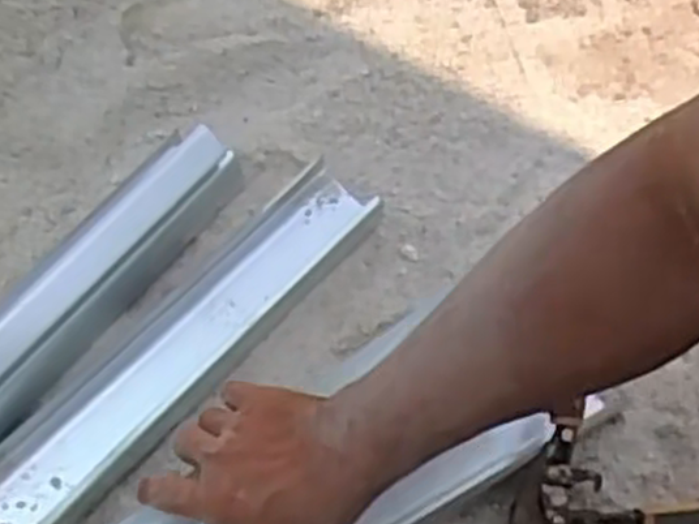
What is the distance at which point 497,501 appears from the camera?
75.5 centimetres

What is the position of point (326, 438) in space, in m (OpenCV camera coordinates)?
(-0.013, 0.096, 0.551)

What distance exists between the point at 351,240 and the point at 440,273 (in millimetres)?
91

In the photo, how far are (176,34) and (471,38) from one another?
0.300 m

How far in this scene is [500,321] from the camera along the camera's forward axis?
1.512ft

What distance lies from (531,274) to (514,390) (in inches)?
2.50

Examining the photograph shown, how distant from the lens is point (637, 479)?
2.581 ft

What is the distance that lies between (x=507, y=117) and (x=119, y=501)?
0.502 meters

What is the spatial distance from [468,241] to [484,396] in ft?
1.351

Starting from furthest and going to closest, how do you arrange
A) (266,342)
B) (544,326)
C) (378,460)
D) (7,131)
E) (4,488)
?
(7,131), (266,342), (4,488), (378,460), (544,326)

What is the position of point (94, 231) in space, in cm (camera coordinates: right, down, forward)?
(-20.1, -2.4, 77.7)

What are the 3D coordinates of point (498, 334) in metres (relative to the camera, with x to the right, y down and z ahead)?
(0.068, 0.033, 0.464)

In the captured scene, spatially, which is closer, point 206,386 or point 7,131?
point 206,386

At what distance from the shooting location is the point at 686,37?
103.0 cm

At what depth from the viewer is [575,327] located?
0.445m

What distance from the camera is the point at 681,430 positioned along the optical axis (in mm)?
811

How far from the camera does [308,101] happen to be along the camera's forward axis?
96.4 centimetres

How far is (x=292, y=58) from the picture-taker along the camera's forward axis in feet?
3.255

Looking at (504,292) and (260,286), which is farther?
(260,286)

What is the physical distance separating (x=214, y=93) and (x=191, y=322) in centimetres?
25.5

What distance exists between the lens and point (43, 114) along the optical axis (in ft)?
2.977

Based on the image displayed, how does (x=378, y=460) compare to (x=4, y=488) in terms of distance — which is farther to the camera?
(x=4, y=488)

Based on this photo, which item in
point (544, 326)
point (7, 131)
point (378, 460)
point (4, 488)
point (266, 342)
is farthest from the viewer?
point (7, 131)
